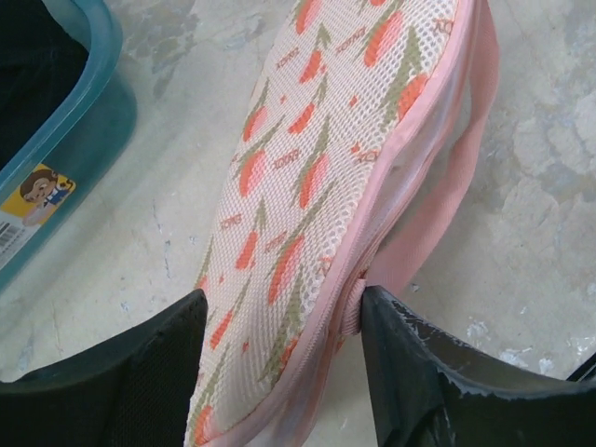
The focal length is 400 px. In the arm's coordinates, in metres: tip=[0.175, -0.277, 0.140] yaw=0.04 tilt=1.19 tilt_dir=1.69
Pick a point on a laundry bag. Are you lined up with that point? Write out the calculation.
Laundry bag: pixel (374, 60)
Where the gripper would land, going straight down: (289, 295)
Error right in the image ≈ 0.037 m
Error up in the image ≈ 0.102 m
Image right, in the arm's axes = (cos(yaw), sin(yaw)) = (cos(0.04), sin(0.04)) = (0.999, 0.040)
Image up, in the arm's axes = (-sin(yaw), cos(yaw)) = (-0.040, 0.999)
Move = error right · image right + error up · image up = 0.037 · (0.999, 0.040) + 0.102 · (-0.040, 0.999) = (0.033, 0.103) m
New position = tip + move = (0.175, -0.277) + (0.033, 0.103) = (0.208, -0.174) m
Distance to move = √(0.033² + 0.103²) = 0.108 m
Lined up (within 0.02 m)? 0.108 ≥ 0.02, so no
